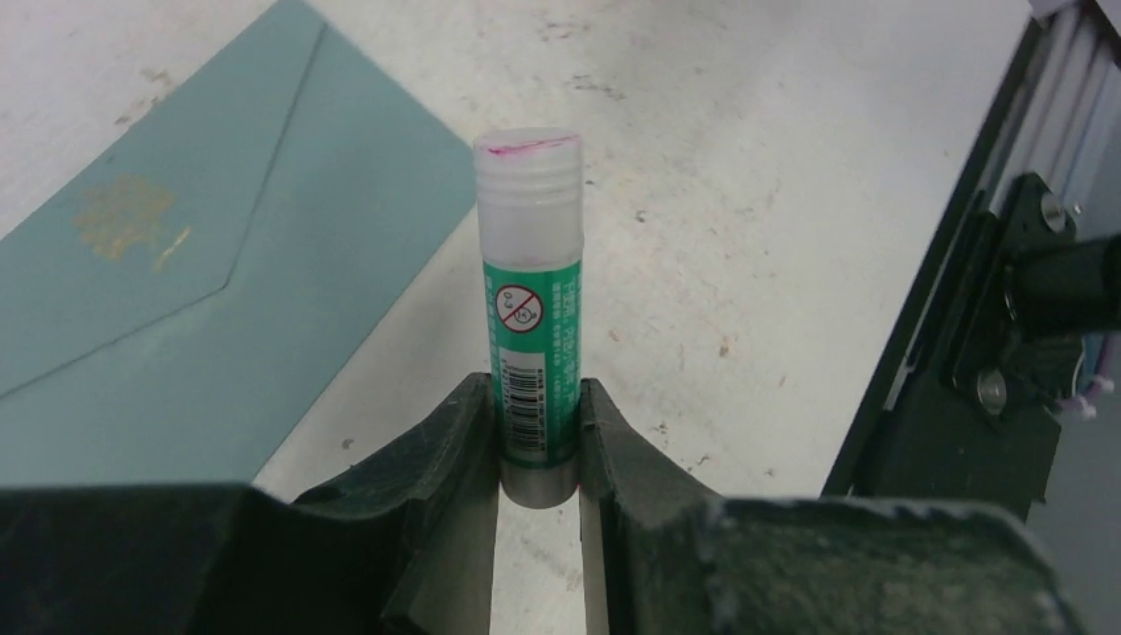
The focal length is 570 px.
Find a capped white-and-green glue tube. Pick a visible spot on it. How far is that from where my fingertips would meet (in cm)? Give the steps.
Where the fingertips would meet: pixel (537, 389), depth: about 14.9 cm
Capped white-and-green glue tube: pixel (530, 304), depth: about 11.0 cm
Ahead = object depth - fingertip depth = 11.0 - 14.9 = -3.9 cm
Right of the fingertips: about 0.0 cm
Down from the fingertips: about -2.1 cm
Distance = sqrt(ahead^2 + right^2 + down^2) = sqrt((-3.9)^2 + 0.0^2 + (-2.1)^2) = 4.4 cm
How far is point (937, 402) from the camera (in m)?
0.361
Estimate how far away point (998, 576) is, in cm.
3.0
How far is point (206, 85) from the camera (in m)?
0.215
